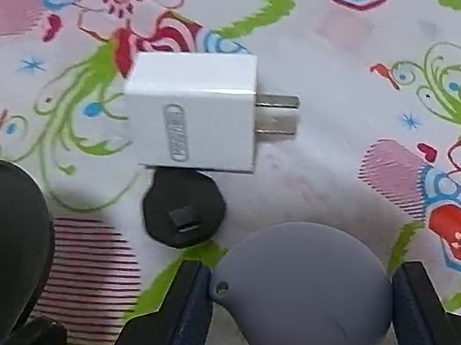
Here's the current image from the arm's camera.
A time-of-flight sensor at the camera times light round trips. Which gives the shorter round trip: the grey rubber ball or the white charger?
the grey rubber ball
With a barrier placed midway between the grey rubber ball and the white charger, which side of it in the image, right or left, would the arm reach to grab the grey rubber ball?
right
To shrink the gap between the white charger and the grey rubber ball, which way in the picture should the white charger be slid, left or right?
right
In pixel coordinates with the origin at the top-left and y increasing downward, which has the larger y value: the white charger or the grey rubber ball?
the grey rubber ball
